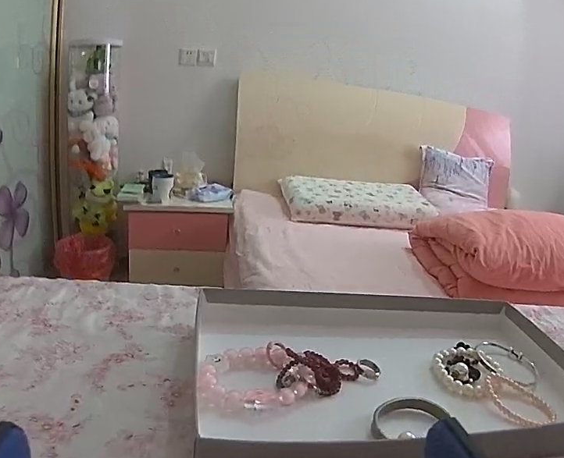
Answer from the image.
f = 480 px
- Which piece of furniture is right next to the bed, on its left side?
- A nightstand with a pink drawer is next to the bed.
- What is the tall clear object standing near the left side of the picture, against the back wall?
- It is a tall clear cylinder filled with stuffed toys.
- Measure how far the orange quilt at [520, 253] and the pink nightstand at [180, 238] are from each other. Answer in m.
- 1.37 m.
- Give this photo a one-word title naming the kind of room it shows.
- Bedroom
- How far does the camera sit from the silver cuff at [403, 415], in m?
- 0.33 m.
